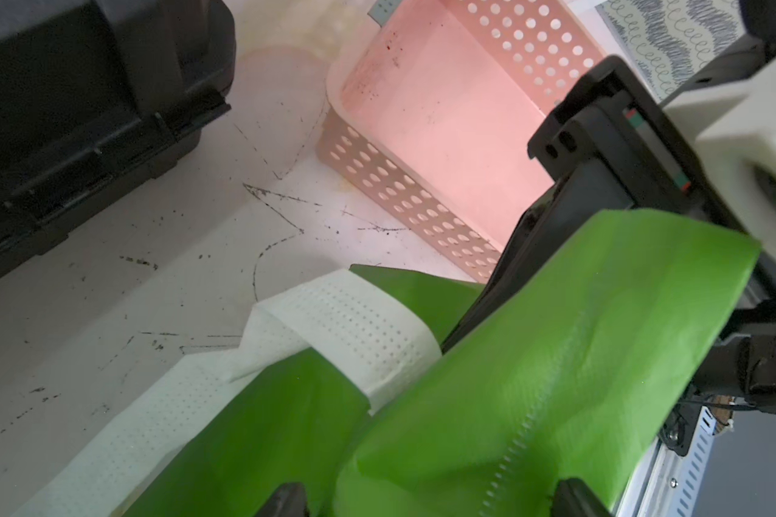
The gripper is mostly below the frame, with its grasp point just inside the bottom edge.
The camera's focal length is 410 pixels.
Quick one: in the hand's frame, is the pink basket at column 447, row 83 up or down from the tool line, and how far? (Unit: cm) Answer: The gripper's vertical error to the pink basket at column 447, row 83, expressed in its own frame, is 6.4 centimeters up.
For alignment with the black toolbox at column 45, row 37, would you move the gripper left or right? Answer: Left, as far as I can tell.
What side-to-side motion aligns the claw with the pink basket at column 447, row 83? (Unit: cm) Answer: 1.6 centimeters right to line up with the pink basket at column 447, row 83.
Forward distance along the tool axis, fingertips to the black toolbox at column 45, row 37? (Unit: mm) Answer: That'd be 67 millimeters.
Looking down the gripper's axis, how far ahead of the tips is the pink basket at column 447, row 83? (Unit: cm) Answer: Close to 34.7 centimeters.
